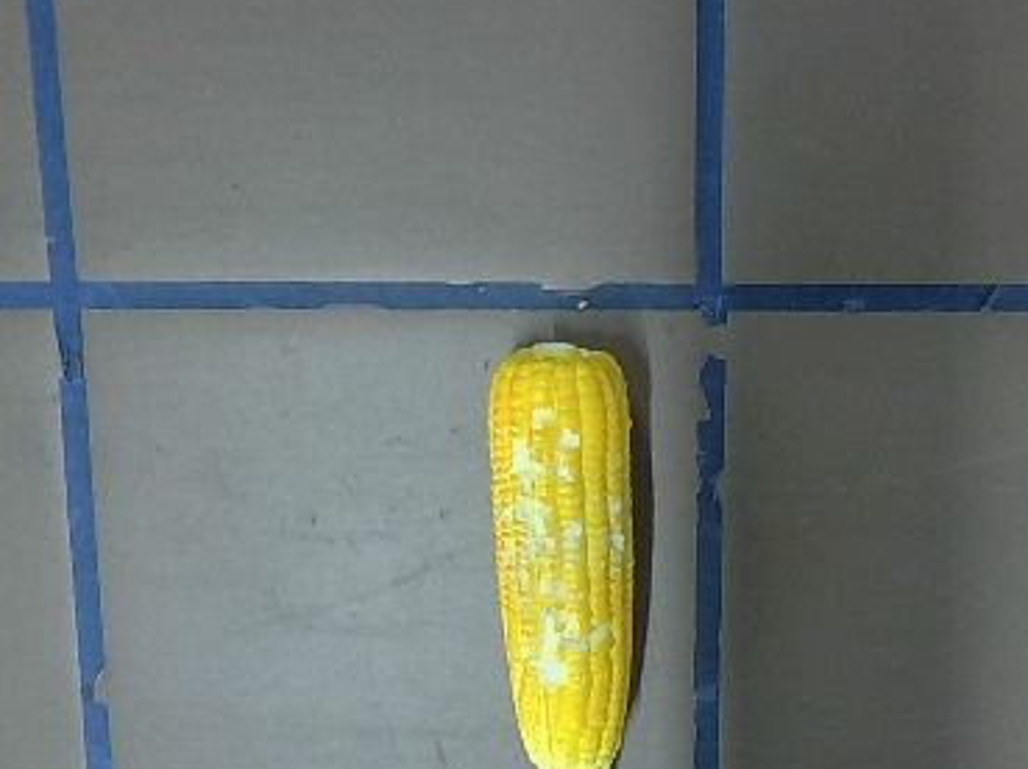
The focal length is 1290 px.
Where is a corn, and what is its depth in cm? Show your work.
Pixel: (558, 413)
Edge pixels: (500, 588), (630, 584)
Size in the image = √((630 - 500)² + (588 - 584)²) = 130 px
True size ≈ 4.7 cm
Depth = focal length × true size / size in the image = 1290 × 4.7 / 130 = 46.6 cm
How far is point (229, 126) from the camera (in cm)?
46.5
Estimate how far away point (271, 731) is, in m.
0.509
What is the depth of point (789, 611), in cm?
50.1
